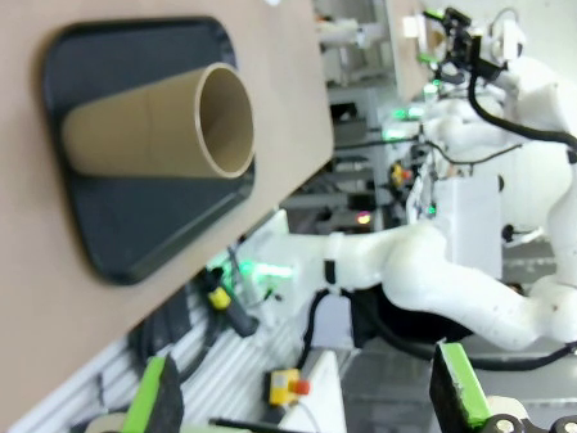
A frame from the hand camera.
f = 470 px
In terms of distance to the camera, between the tan cup at x=158, y=135 and the black tray at x=140, y=224 the larger belongs to the black tray.
Of the spot at pixel x=168, y=237 and the spot at pixel x=345, y=153, the one with the larger depth is the spot at pixel x=345, y=153.
The z-distance from the camera to the spot at pixel x=238, y=207 is 64 cm.
A straight line from the tan cup at x=158, y=135 to the black tray at x=140, y=224 would be 18 cm long.
From where the picture was taken, the spot at pixel x=67, y=319 is about 39 cm away.
As for the spot at pixel x=157, y=140 and the spot at pixel x=390, y=375, the farther away is the spot at pixel x=390, y=375.
The spot at pixel x=25, y=301 appears at a camera distance of 34 cm.
